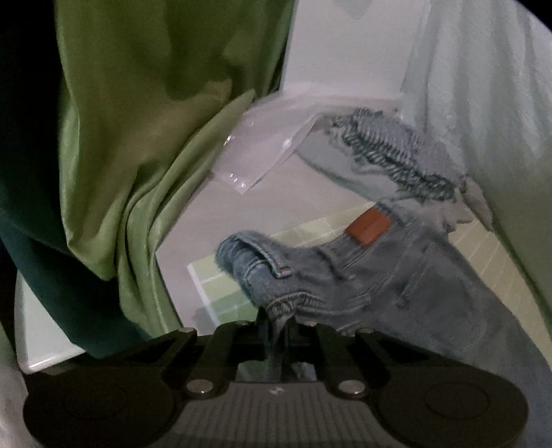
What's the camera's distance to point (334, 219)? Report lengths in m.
approx. 0.334 m

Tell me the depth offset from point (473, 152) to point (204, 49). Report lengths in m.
approx. -0.133 m

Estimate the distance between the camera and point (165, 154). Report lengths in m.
approx. 0.288 m

